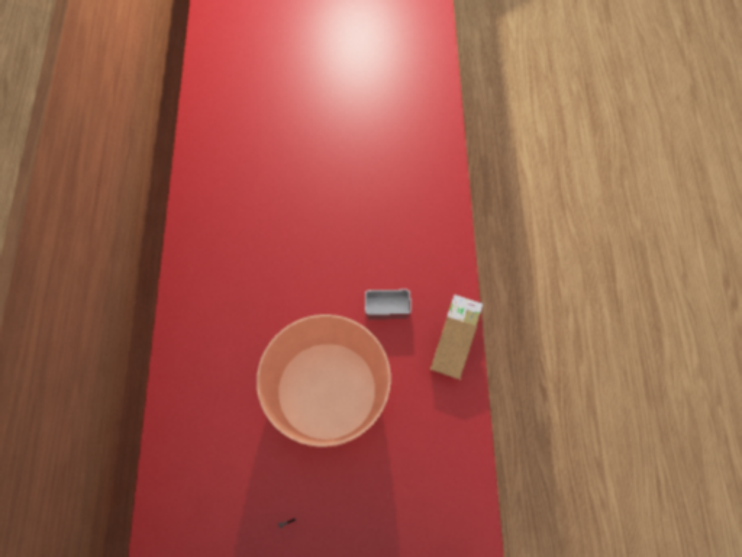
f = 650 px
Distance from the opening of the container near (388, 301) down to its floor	30 mm
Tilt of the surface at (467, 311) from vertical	90 deg
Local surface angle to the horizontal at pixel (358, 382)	0 deg
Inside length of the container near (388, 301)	79 mm
